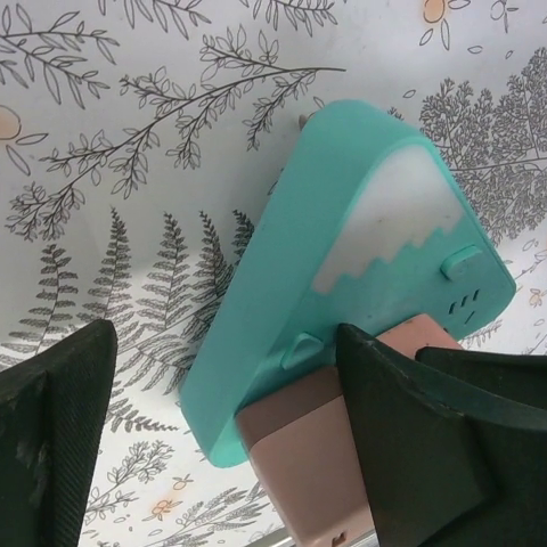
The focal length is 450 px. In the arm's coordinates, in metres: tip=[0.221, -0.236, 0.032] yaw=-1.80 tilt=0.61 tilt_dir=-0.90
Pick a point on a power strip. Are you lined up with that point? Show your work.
Power strip: pixel (361, 263)
Going straight down, the gripper lands at: (223, 330)
Offset right in the image ≈ 0.038 m
Offset up in the image ≈ 0.024 m
Image right, in the arm's axes = (cos(yaw), sin(yaw)) = (cos(-1.80), sin(-1.80)) = (-0.227, -0.974)
Image up, in the arm's axes = (-sin(yaw), cos(yaw)) = (0.974, -0.227)
Move = offset right × image right + offset up × image up = 0.038 × (-0.227, -0.974) + 0.024 × (0.974, -0.227) = (0.015, -0.042) m
New position = tip + move = (0.221, -0.236) + (0.015, -0.042) = (0.236, -0.278) m
Distance to move = √(0.015² + (-0.042)²) = 0.045 m
Lined up (within 0.02 m)? 0.045 ≥ 0.02, so no
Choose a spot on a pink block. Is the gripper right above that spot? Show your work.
Pink block: pixel (299, 455)
Going straight down, the gripper lands at: (223, 330)
Offset right in the image ≈ 0.010 m
Offset up in the image ≈ -0.028 m
Image right, in the arm's axes = (cos(yaw), sin(yaw)) = (cos(-1.80), sin(-1.80)) = (-0.227, -0.974)
Image up, in the arm's axes = (-sin(yaw), cos(yaw)) = (0.974, -0.227)
Move = offset right × image right + offset up × image up = 0.010 × (-0.227, -0.974) + (-0.028) × (0.974, -0.227) = (-0.030, -0.003) m
New position = tip + move = (0.221, -0.236) + (-0.030, -0.003) = (0.191, -0.239) m
Distance to move = √((-0.030)² + (-0.003)²) = 0.030 m
Lined up (within 0.02 m)? 0.030 ≥ 0.02, so no
